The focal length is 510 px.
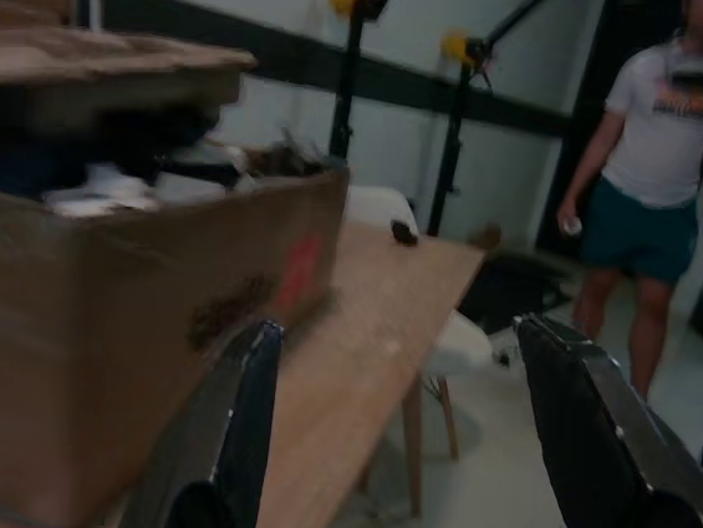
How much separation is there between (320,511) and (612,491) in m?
0.302

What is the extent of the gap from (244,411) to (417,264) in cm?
85.4

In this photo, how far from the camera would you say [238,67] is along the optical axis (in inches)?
19.80

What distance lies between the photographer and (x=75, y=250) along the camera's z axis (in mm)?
250

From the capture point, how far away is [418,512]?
111.4 centimetres

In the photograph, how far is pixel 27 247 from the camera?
241 millimetres

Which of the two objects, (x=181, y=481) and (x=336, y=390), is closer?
(x=181, y=481)

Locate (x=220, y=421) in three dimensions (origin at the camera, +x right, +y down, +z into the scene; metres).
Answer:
(-0.019, 0.023, 0.072)

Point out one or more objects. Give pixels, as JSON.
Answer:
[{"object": "person", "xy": [656, 156]}, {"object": "box", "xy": [95, 279]}]

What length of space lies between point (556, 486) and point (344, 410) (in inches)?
14.98

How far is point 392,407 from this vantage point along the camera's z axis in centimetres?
47.2

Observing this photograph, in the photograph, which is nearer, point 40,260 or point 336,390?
point 40,260

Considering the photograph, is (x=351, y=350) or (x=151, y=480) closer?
(x=151, y=480)

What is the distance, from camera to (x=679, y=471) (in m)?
0.064

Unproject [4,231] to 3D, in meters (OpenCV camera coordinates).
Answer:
(-0.168, -0.016, 0.242)

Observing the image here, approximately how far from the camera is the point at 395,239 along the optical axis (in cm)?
106.1

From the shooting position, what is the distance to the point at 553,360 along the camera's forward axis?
0.297ft
